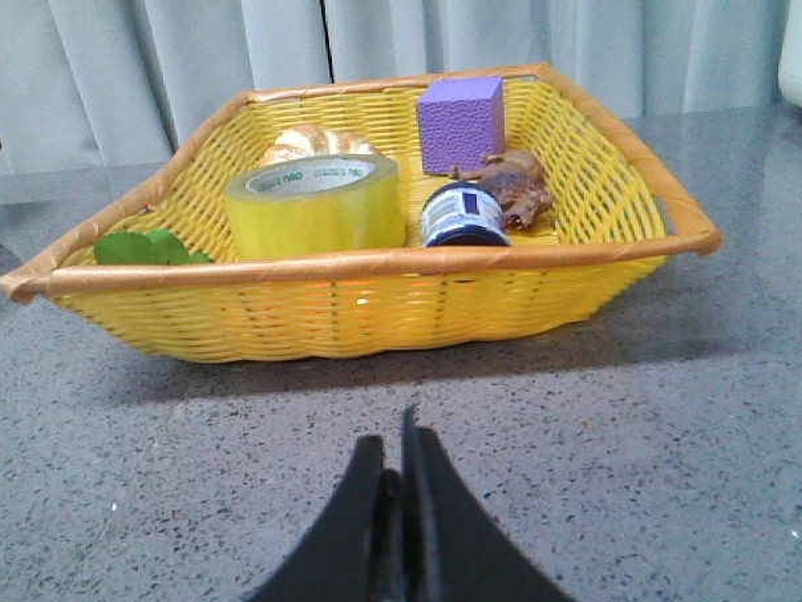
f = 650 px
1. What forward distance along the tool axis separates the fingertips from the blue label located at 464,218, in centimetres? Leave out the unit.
21.3
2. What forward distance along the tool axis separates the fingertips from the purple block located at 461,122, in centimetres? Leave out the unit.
42.6
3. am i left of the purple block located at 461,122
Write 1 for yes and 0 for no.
1
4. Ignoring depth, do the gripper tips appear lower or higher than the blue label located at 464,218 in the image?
lower
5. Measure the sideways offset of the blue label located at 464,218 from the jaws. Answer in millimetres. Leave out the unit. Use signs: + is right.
33
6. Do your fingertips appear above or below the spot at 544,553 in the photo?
above
